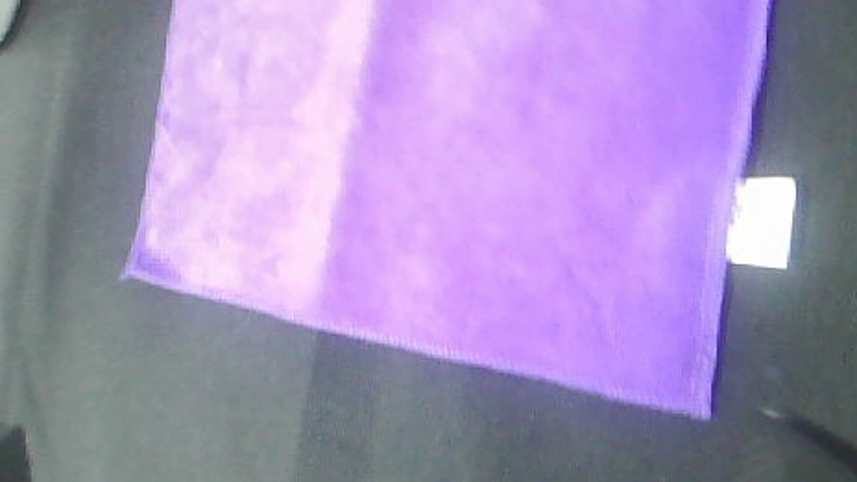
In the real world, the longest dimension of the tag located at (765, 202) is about twenty-five millimetres.
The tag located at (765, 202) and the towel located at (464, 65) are one hundred nineteen millimetres apart.
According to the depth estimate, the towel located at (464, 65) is three hundred forty-one millimetres from the camera.
